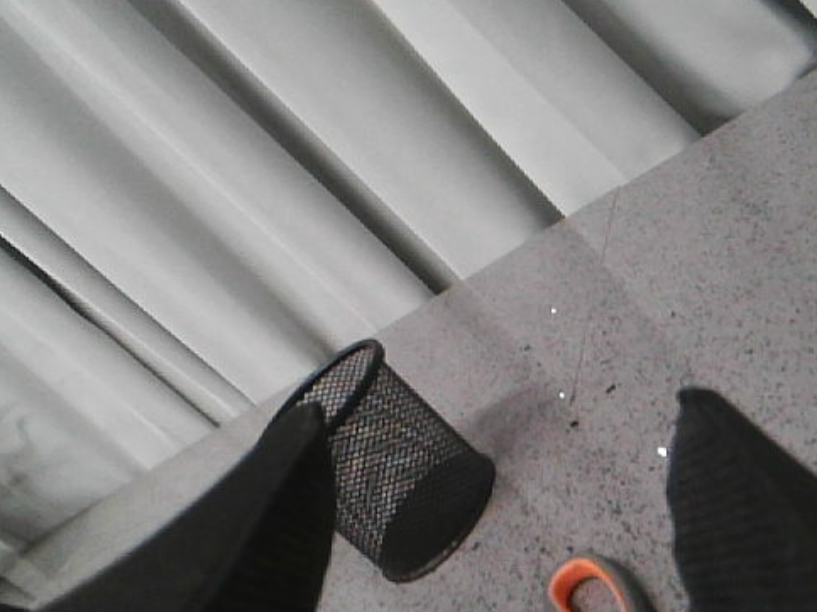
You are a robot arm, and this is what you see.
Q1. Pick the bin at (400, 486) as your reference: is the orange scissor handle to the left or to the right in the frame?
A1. right

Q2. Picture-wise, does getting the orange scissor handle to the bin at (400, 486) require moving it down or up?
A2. up

